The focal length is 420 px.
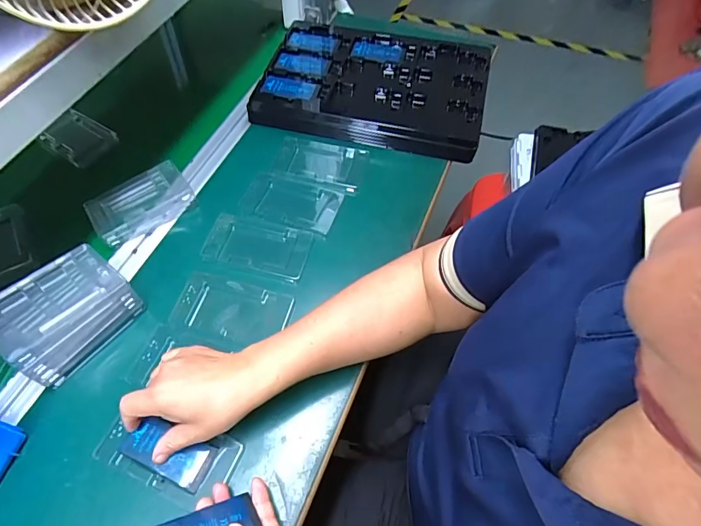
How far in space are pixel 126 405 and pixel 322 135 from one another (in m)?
0.45

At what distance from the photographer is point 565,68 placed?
186.1cm

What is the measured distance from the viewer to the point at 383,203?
0.59 meters

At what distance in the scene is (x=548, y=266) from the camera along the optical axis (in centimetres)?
26.6

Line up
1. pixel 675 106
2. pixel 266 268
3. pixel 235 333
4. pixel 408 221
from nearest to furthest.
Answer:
pixel 675 106
pixel 235 333
pixel 266 268
pixel 408 221

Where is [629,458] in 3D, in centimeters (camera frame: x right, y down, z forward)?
(12.9, 9.2, 20.2)

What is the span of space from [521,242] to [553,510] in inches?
6.58

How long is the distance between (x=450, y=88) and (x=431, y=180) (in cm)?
14.8

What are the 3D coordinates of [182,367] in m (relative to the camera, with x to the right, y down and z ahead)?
(-0.148, 0.092, 0.350)

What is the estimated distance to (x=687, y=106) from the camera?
225mm

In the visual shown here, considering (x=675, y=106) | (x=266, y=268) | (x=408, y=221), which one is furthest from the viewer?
(x=408, y=221)

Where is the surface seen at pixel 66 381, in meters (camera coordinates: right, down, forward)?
(-0.295, 0.123, 0.400)

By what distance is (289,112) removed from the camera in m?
0.61

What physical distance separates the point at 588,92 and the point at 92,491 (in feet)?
7.09

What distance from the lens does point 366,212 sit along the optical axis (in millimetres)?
575

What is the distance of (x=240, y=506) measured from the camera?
33.7 cm

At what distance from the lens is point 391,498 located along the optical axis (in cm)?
50.0

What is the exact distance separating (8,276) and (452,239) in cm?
50.9

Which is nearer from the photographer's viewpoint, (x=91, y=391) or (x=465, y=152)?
(x=91, y=391)

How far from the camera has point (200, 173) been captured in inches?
22.47

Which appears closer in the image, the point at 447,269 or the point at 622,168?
the point at 622,168

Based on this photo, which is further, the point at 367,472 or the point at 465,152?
the point at 465,152

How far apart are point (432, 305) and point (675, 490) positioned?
0.817 feet
